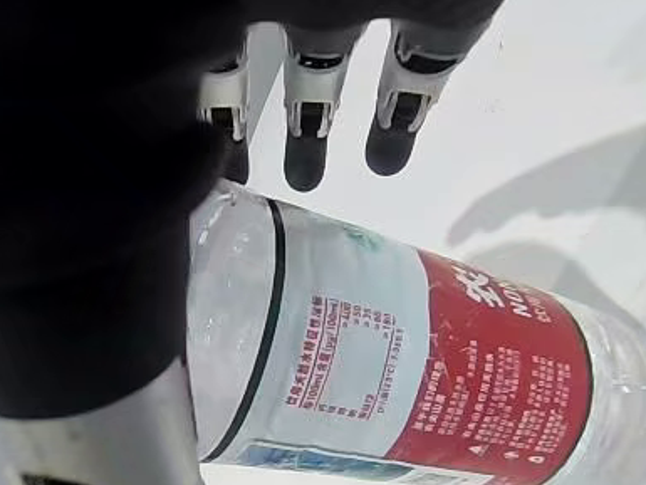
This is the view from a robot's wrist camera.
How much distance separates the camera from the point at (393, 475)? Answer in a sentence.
In camera coordinates, the point at (393, 475) has a depth of 119 mm.
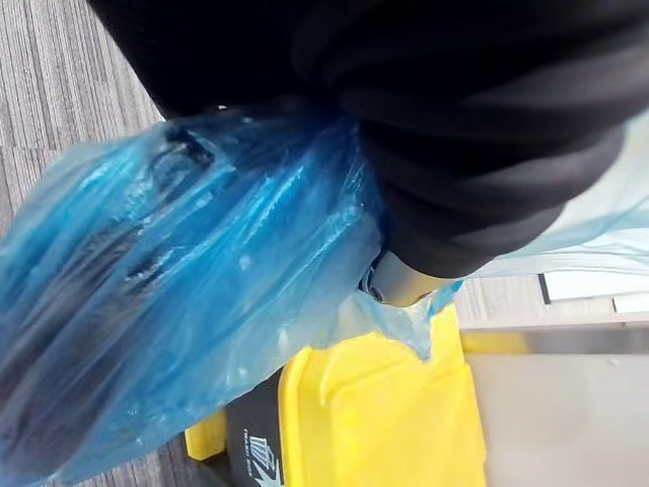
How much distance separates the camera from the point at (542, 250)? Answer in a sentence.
In camera coordinates, the point at (542, 250) has a depth of 86 mm.
